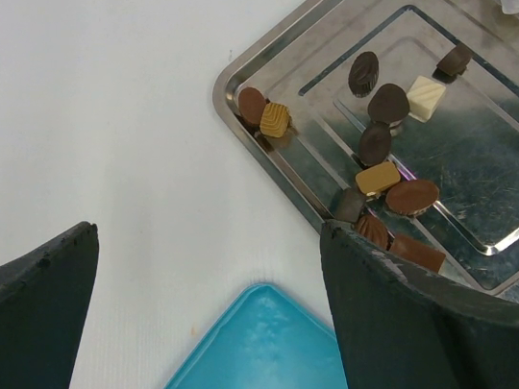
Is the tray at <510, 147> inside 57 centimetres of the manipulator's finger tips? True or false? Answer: true
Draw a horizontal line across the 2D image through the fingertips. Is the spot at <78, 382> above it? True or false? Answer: false
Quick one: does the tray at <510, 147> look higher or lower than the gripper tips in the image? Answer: higher
